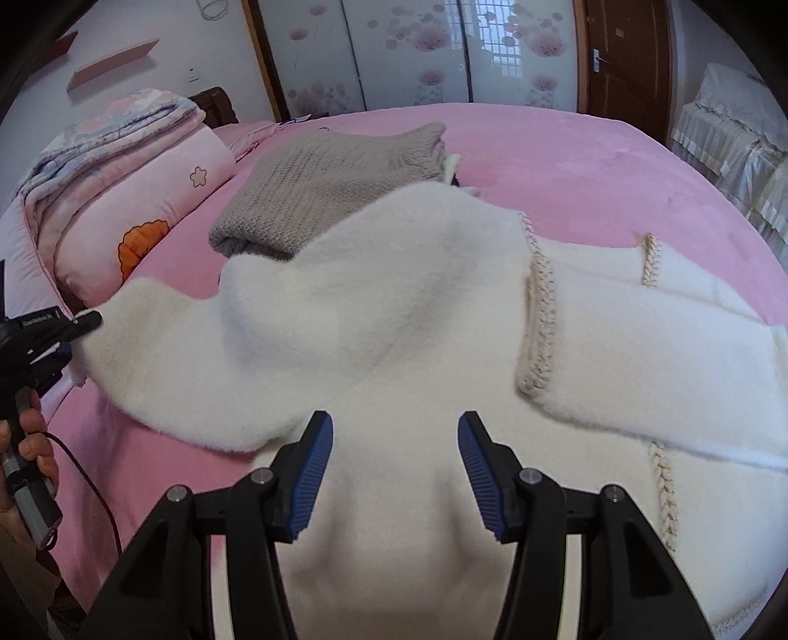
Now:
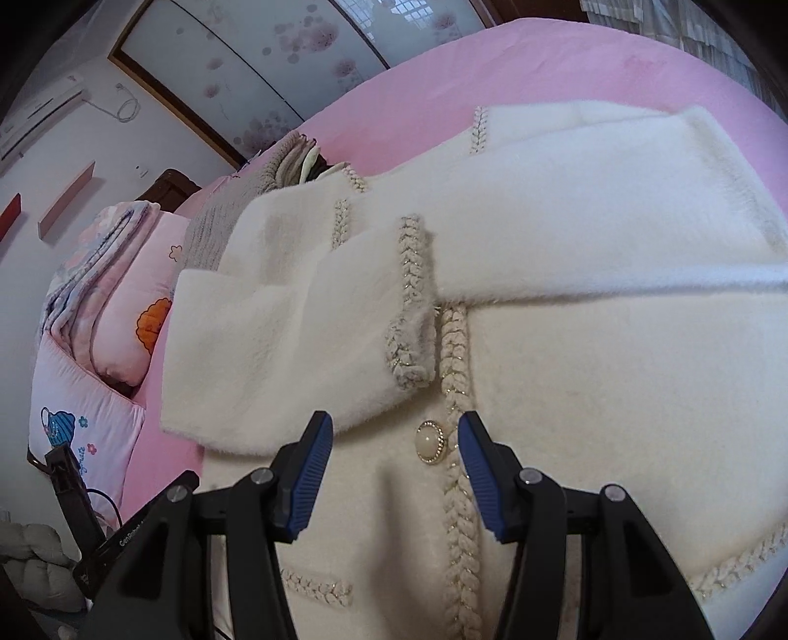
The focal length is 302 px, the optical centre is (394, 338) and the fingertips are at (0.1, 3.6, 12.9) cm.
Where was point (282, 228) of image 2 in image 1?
[462, 243]
